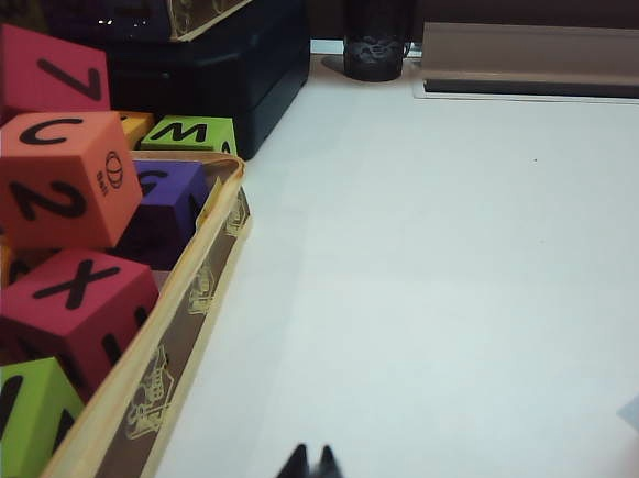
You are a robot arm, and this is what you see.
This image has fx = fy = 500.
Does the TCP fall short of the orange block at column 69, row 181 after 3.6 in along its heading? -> Yes
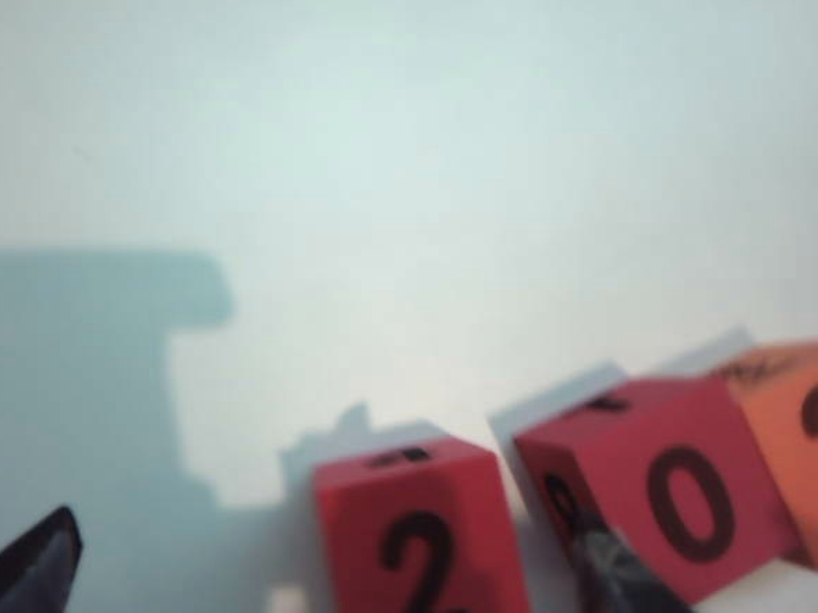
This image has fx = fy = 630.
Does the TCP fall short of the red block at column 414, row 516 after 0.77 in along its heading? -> Yes
